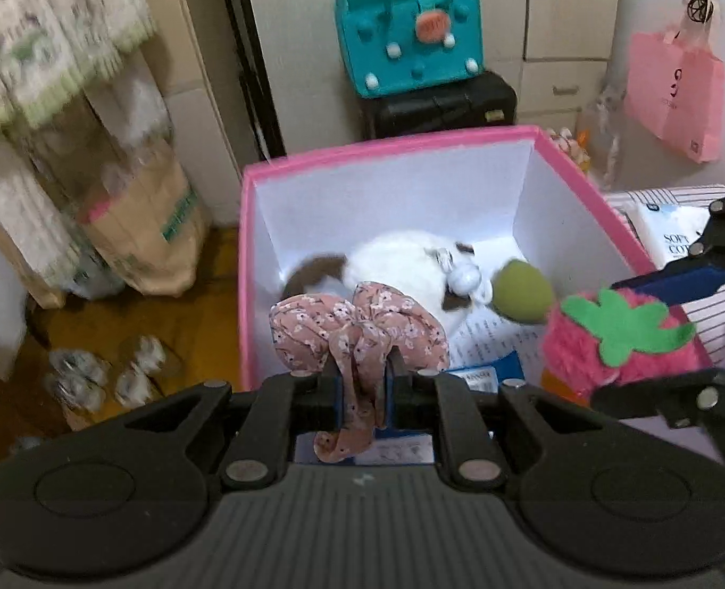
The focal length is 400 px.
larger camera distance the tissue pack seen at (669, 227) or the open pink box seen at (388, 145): the tissue pack
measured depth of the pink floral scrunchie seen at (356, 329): 6 inches
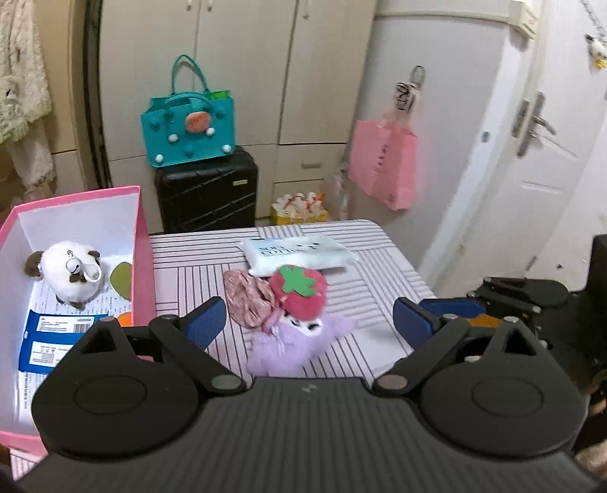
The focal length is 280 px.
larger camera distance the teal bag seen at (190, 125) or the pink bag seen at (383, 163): the pink bag
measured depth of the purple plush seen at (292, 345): 11 inches
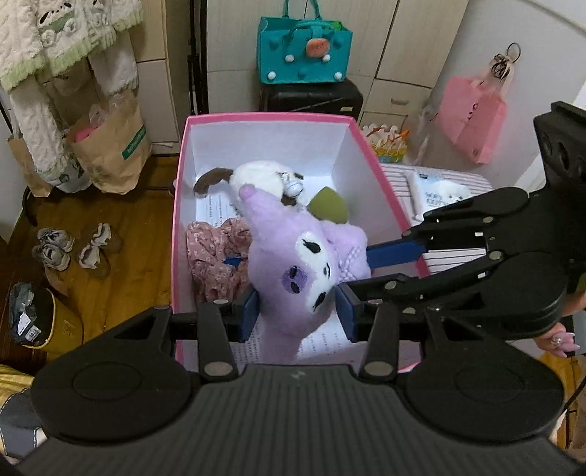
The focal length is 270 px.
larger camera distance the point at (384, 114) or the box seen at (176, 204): the point at (384, 114)
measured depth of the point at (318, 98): 33 inches
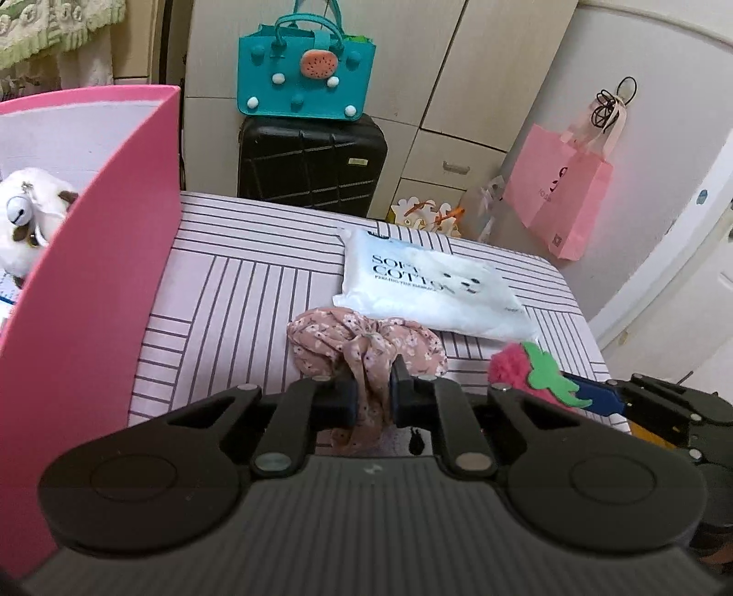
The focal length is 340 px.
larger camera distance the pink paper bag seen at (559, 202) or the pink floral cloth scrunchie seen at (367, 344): the pink paper bag
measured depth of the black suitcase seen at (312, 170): 31 inches
